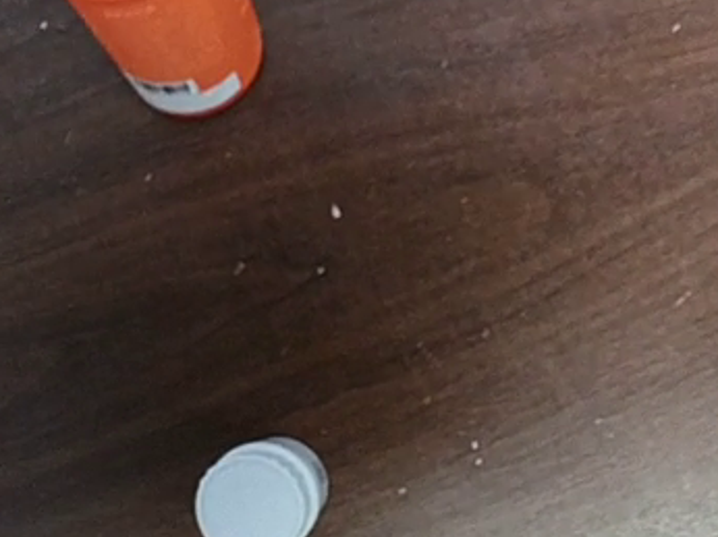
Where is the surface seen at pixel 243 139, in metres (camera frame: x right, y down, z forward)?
(-0.043, -0.047, 0.253)

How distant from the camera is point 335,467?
0.229m

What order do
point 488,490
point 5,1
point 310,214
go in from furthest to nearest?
point 5,1
point 310,214
point 488,490

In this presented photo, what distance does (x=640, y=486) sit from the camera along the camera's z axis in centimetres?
22.4

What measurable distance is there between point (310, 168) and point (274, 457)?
110 mm

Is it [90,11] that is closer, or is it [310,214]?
[90,11]

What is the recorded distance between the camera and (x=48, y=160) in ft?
0.833

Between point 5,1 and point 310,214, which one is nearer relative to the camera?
point 310,214

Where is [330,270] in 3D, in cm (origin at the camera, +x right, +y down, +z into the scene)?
(-1.0, 0.1, 24.2)

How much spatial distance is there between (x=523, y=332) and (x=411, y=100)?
0.309ft

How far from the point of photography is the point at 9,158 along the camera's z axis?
0.255 metres

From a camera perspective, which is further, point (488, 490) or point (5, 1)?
point (5, 1)

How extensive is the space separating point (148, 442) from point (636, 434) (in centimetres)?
17.1

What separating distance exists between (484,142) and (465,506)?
0.130 m

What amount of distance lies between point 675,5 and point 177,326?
0.238 m

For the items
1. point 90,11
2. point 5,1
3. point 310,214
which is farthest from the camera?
point 5,1

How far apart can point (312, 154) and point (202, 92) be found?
1.80 inches

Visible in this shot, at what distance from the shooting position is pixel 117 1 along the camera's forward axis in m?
0.172

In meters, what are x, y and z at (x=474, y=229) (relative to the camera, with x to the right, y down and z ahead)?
(0.041, -0.014, 0.244)

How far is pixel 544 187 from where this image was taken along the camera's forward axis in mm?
246

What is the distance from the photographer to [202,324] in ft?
0.787

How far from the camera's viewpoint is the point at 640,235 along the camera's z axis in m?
0.241

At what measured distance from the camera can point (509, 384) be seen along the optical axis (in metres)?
0.233
